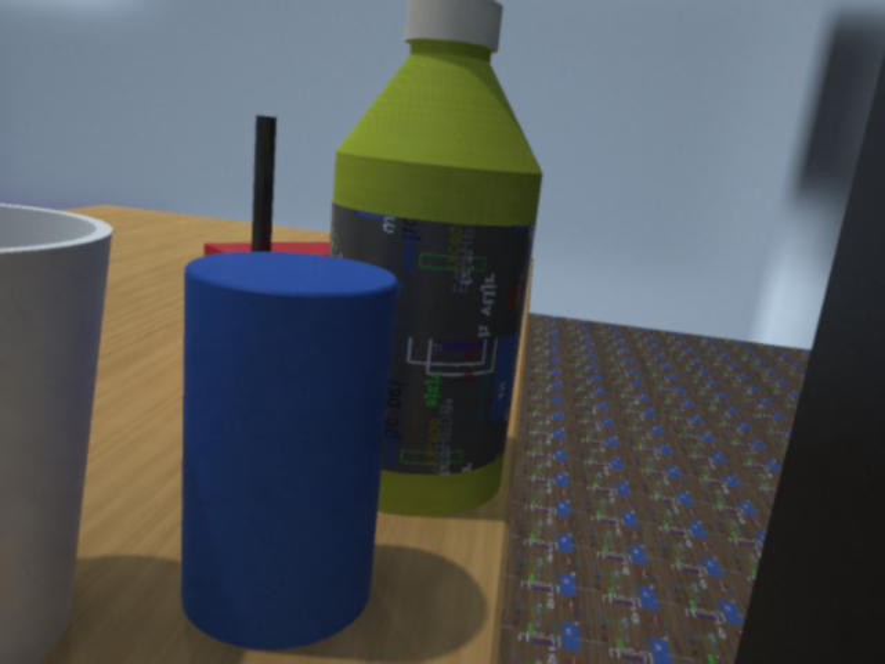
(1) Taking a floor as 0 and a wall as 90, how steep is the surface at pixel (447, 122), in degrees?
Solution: About 56°.
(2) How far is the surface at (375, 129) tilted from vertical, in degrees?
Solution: About 34°.
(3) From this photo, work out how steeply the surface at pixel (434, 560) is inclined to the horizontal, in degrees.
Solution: About 0°.
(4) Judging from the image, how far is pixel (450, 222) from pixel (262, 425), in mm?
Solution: About 87 millimeters.
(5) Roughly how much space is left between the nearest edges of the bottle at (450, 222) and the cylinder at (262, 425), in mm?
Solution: About 25 millimeters.
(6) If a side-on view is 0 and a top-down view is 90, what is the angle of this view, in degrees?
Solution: About 15°.
